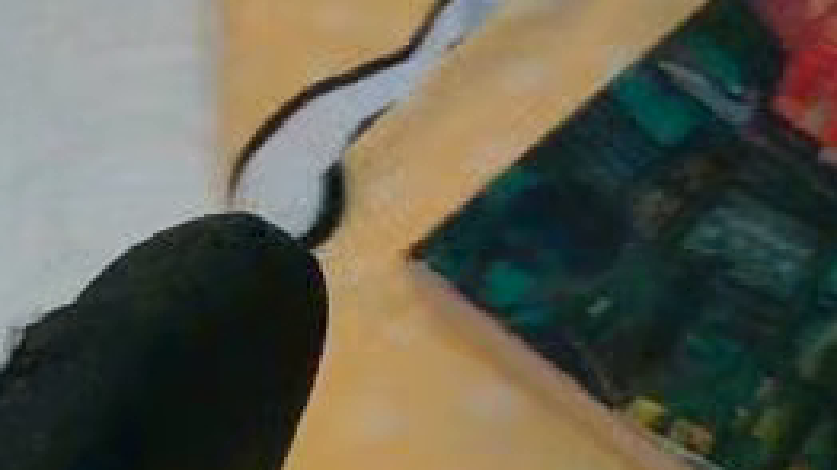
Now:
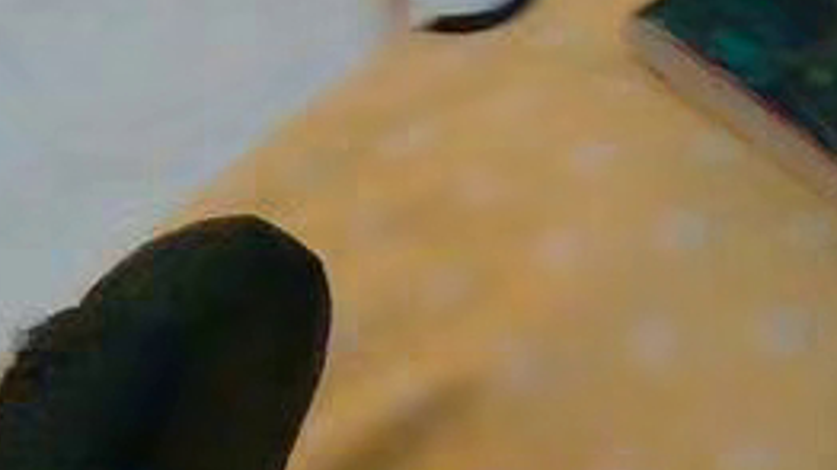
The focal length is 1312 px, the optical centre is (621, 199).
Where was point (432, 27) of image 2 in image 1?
hidden
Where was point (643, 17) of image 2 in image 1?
[417, 254]
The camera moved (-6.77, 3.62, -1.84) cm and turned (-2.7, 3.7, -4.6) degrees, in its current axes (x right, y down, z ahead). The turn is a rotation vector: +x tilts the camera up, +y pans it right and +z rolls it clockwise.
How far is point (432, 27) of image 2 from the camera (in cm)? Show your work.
Match in image 1: hidden, so can't triangulate
Estimated depth ≈ 34.1 cm
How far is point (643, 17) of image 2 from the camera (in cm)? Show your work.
Match in image 1: (417, 254)
Lens distortion: small
Corrected for the turn = (417, 254) rotated by (2.7, -3.7, 4.6) degrees = (328, 172)
Parallax in x = 328 − 643 = -315 px
Pixels from centre = 328 − 621 = -293 px
Depth = (focal length × move right − pixels from centre × move ahead) / parallax = (1312 × (-6.77) − (-293) × (-1.84)) / (-315) = (-8882.24 − 539.12) / (-315) = -9421.36 / (-315) = 29.9 cm
